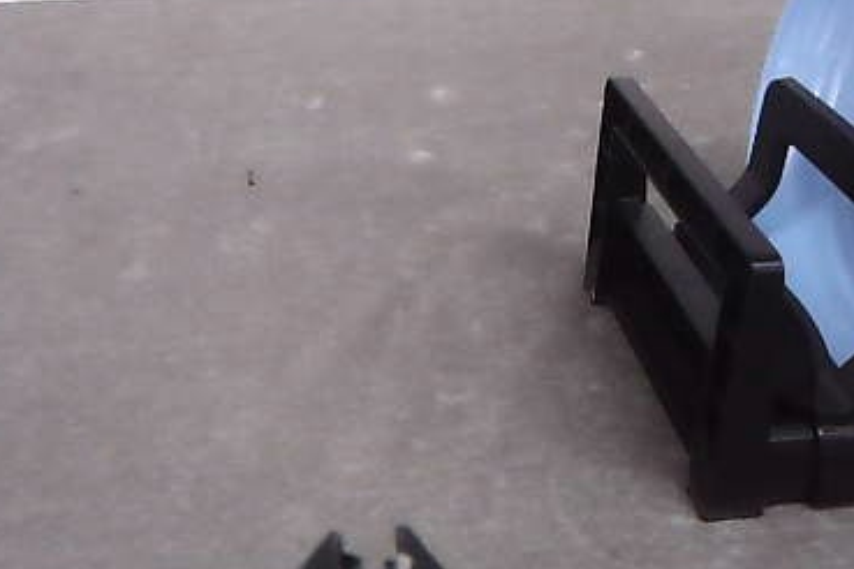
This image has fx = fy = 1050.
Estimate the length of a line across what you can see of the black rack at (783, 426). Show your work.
True span: about 12.2 cm
Edge pixels: (805, 92), (848, 504)
Span in pixels = sqrt((848 - 805)^2 + (504 - 92)^2) = 414 px
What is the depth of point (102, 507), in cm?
29.1
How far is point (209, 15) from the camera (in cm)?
65.1
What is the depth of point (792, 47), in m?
0.36
